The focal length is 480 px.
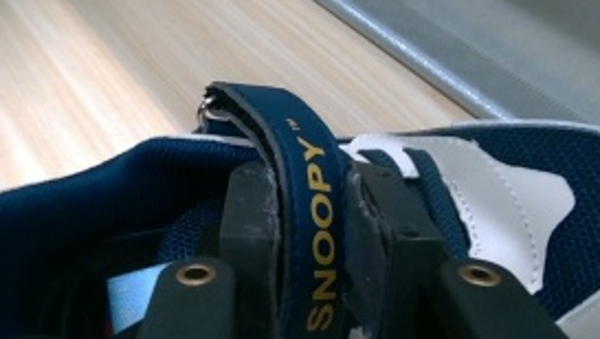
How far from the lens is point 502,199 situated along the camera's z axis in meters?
0.12

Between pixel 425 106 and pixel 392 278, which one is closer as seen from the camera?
pixel 392 278

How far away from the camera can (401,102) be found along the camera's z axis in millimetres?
234

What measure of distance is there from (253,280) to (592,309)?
0.08m

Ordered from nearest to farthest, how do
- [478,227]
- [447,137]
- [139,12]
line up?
[478,227] < [447,137] < [139,12]

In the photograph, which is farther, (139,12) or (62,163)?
(139,12)

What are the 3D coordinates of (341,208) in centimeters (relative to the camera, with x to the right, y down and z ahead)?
(0.8, 0.7, 9.2)

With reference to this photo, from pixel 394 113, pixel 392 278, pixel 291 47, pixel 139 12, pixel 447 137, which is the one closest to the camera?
pixel 392 278

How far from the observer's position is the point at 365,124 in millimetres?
228

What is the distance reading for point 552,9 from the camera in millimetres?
249

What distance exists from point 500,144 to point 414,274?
0.09 m

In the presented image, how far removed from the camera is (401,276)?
7.2 centimetres

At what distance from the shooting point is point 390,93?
0.24m

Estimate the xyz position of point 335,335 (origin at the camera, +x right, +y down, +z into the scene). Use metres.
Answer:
(0.006, 0.031, 0.089)

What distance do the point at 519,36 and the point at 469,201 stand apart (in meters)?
0.16

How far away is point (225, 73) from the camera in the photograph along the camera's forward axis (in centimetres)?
25.1

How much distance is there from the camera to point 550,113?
21.9 centimetres

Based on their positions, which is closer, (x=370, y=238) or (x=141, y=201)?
(x=370, y=238)

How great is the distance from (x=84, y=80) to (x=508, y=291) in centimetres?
25.0

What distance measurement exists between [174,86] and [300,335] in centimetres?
19.1

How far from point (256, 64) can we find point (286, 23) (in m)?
0.03

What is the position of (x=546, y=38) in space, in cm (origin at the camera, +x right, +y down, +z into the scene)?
(12.0, -6.4, 24.0)

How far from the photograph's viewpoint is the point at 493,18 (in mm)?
249
